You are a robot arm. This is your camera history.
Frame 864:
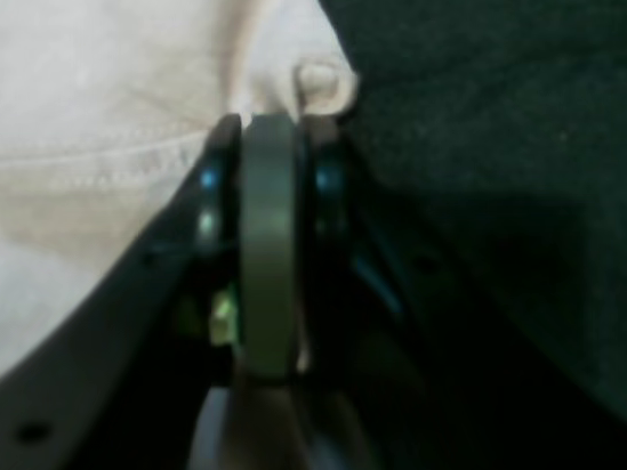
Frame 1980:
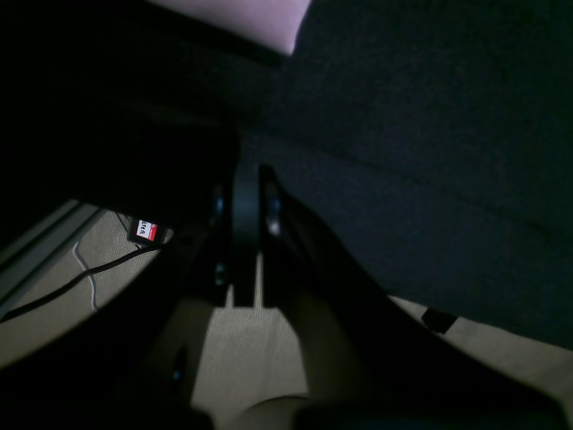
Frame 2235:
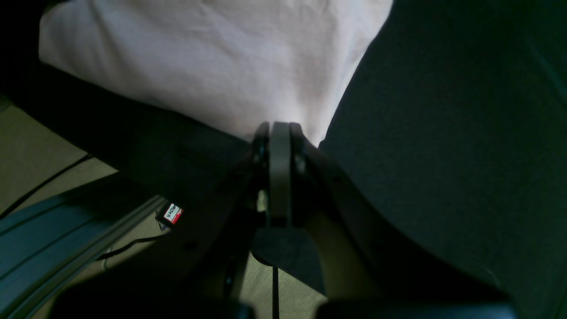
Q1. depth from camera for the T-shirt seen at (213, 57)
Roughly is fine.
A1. 17 centimeters

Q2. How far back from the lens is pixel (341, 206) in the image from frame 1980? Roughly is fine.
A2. 15 centimeters

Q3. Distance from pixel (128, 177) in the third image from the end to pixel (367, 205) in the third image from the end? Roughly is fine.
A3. 5 centimeters

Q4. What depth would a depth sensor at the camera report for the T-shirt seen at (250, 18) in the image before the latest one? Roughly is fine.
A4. 11 centimeters

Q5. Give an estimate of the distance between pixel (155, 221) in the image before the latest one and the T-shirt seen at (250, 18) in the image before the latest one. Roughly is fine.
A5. 9 centimeters

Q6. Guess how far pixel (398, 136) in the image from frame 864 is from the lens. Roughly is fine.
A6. 12 centimeters

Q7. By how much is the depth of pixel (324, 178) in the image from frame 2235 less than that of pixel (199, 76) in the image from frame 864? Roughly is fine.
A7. 3 centimeters

